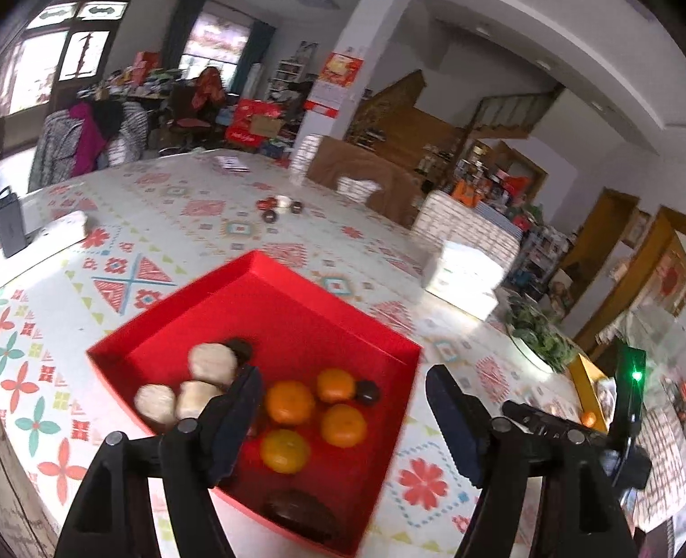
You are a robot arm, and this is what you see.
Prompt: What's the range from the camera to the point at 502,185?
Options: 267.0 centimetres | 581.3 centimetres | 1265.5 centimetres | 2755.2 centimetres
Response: 267.0 centimetres

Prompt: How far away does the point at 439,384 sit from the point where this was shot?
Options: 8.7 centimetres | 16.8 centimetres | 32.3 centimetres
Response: 8.7 centimetres

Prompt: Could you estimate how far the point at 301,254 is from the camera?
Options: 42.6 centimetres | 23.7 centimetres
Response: 42.6 centimetres

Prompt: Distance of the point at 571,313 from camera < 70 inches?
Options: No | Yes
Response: No

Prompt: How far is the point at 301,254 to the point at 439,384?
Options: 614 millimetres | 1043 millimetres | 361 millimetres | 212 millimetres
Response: 361 millimetres

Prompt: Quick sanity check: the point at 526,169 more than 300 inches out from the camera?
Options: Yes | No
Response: No

